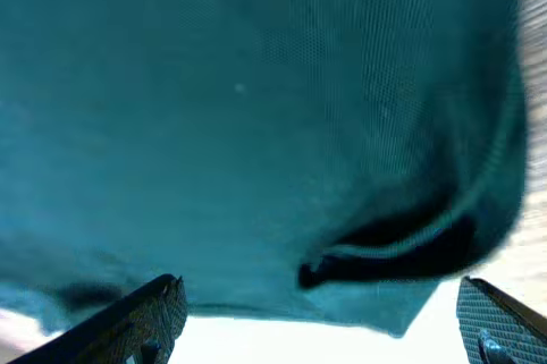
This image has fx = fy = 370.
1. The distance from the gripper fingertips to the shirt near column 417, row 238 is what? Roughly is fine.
roughly 7cm
